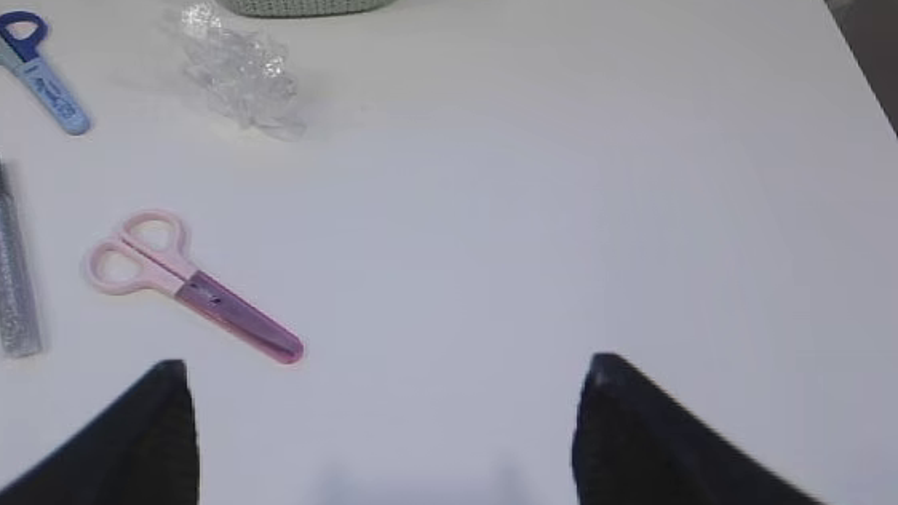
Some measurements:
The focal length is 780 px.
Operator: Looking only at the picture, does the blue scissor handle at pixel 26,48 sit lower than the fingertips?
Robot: No
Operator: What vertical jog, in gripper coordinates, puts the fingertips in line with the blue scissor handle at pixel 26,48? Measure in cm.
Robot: 3.5 cm down
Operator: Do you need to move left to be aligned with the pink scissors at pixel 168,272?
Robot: Yes
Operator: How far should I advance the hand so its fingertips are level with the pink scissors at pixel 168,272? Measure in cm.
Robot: 24.5 cm
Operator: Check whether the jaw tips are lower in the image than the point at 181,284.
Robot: Yes
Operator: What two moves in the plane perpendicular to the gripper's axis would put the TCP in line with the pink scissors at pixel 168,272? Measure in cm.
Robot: 10.2 cm left; 11.3 cm down
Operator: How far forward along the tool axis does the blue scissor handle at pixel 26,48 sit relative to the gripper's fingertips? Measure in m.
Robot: 0.392 m
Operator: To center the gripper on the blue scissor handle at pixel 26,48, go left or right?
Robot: Left
